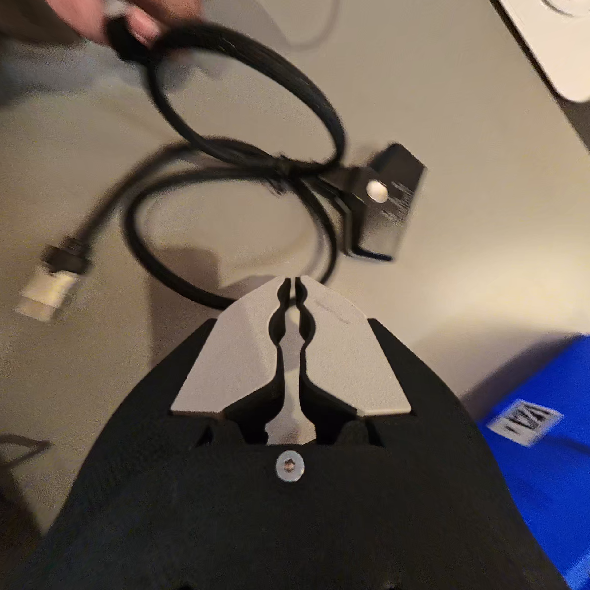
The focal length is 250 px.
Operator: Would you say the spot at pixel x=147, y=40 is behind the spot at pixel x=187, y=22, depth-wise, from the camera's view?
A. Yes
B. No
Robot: A.
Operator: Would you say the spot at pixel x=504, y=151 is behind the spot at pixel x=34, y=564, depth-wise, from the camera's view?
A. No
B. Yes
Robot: B.
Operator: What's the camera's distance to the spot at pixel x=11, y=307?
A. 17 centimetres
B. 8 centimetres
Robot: A.
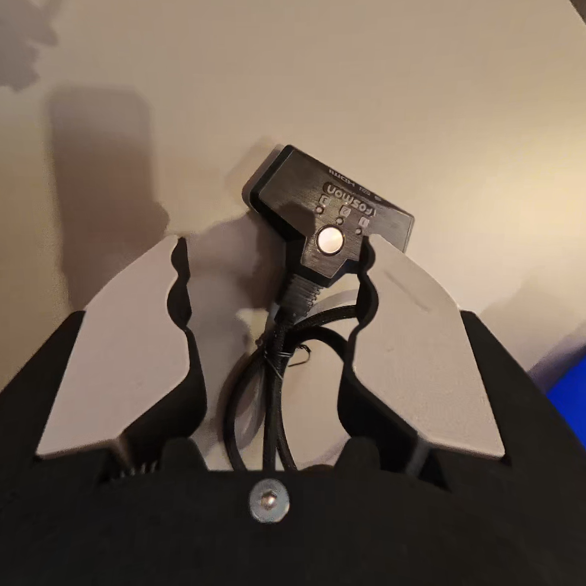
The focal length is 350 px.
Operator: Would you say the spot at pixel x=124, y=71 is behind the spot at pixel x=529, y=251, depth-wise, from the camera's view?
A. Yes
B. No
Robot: B.
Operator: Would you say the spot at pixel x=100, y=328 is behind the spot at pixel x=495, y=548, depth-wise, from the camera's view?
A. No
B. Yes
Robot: B.
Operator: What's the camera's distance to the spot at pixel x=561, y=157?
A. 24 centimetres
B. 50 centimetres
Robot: A.
